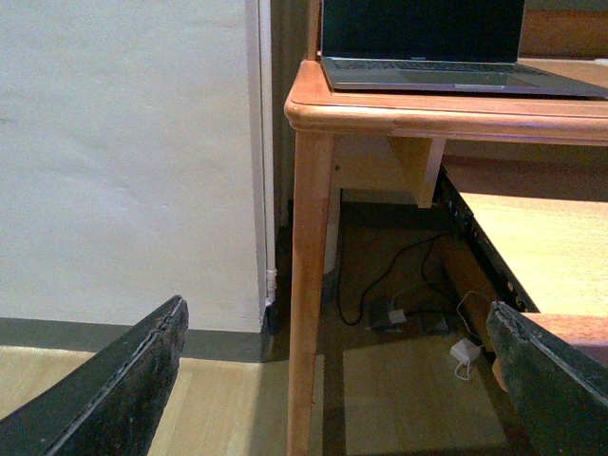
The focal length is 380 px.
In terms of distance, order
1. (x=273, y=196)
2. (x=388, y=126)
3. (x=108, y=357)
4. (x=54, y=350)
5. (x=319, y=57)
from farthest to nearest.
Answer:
(x=54, y=350)
(x=273, y=196)
(x=319, y=57)
(x=388, y=126)
(x=108, y=357)

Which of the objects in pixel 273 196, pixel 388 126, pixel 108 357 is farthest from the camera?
pixel 273 196

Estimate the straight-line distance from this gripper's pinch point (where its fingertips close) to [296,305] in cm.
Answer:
39.2

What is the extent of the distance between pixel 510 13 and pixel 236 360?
2.997 ft

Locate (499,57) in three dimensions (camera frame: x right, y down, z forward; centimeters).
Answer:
(29.8, -26.8, 57.2)

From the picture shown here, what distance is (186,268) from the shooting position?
32.83 inches

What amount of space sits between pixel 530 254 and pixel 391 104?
17.4 centimetres

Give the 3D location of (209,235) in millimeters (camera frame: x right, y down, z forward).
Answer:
(-195, 3, 789)

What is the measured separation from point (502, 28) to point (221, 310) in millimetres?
767

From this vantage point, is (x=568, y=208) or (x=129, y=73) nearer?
(x=568, y=208)

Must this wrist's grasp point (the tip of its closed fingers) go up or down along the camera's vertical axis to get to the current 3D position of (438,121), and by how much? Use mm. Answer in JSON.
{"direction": "up", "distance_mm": 122}

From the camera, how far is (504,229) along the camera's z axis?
1.036 ft

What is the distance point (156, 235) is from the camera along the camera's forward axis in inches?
31.11

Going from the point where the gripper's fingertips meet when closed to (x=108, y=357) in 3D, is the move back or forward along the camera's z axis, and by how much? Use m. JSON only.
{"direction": "back", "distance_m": 0.028}

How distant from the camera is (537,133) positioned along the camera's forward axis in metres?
0.343

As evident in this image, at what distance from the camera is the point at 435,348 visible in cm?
103.5

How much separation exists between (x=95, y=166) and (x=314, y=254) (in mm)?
514

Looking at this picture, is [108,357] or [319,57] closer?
[108,357]

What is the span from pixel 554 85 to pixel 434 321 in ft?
2.737

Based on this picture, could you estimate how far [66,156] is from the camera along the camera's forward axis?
70.2cm

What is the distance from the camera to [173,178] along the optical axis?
0.722 meters

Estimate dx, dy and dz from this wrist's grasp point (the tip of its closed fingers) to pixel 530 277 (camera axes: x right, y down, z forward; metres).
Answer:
(0.149, 0.010, 0.160)

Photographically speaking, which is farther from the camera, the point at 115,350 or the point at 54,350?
the point at 54,350

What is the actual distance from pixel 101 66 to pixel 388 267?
1038 millimetres

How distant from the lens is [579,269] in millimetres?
275

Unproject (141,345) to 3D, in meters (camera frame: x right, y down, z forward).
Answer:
(-0.033, 0.023, 0.077)

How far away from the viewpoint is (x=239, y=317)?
0.907 meters
